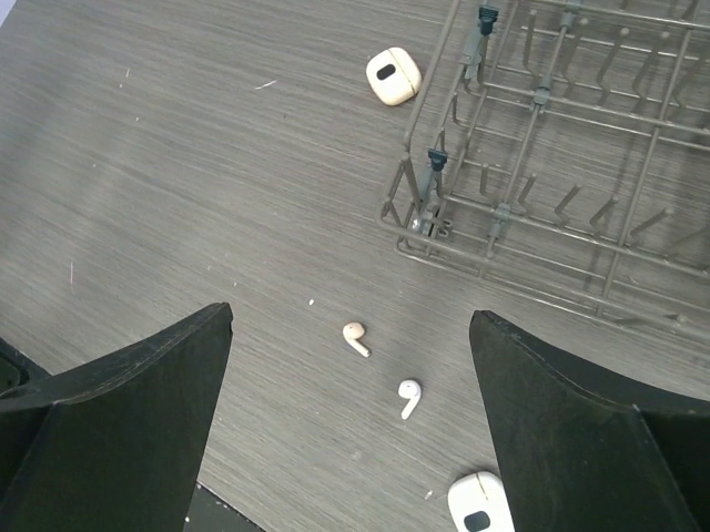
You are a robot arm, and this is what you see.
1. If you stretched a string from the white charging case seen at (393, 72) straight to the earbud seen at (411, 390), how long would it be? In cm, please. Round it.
28 centimetres
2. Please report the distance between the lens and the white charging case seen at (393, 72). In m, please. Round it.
0.40 metres
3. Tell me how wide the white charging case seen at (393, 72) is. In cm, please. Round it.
4 centimetres
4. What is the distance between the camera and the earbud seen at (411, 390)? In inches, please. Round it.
14 inches
